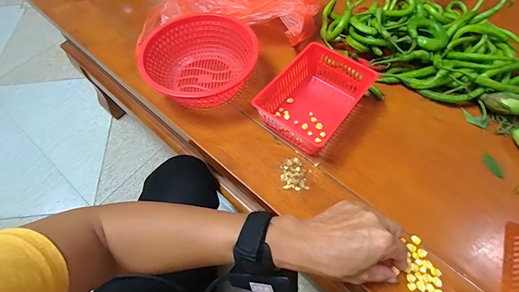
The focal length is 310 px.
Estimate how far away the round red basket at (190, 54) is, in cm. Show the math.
Opposite edges: (136, 54), (259, 54)
Real size ≈ 19.6 cm
Size in the image = 259 − 136 = 123 px
Distance = focal length × real size / size in the image = 310 × 19.6 / 123 = 49.4 cm
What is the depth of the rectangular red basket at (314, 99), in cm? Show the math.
Opposite edges: (343, 55), (279, 136)
Real size ≈ 15.3 cm
Size in the image = √((343 − 279)² + (136 − 55)²) = 103 px
Distance = focal length × real size / size in the image = 310 × 15.3 / 103 = 46.0 cm
